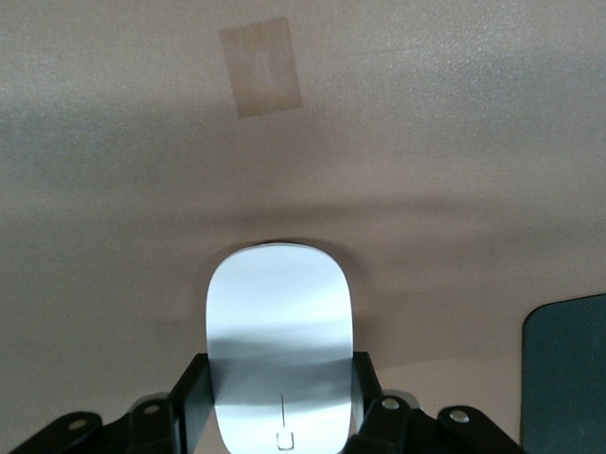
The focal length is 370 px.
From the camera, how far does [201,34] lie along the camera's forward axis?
0.411ft

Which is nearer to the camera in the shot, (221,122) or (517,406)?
(221,122)

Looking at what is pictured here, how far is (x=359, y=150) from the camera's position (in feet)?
0.46

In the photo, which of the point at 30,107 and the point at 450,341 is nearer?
the point at 30,107

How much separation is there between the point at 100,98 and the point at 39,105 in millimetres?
22

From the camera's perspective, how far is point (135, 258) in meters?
0.15

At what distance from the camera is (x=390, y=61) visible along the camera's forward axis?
130 mm

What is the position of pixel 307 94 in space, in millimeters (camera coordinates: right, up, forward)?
(0, 50, 133)

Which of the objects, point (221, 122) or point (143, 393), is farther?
point (143, 393)

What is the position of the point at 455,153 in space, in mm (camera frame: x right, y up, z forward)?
(58, 30, 142)

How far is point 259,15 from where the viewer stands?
0.12m

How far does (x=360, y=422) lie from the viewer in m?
0.13

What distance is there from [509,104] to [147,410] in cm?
16.3

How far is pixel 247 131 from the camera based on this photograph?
136mm

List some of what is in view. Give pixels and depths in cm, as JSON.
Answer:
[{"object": "small white oval mouse", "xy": [279, 345], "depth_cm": 14.9}]

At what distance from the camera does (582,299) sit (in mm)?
164

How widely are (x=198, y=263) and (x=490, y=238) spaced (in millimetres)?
123

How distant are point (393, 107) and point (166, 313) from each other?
0.415 feet
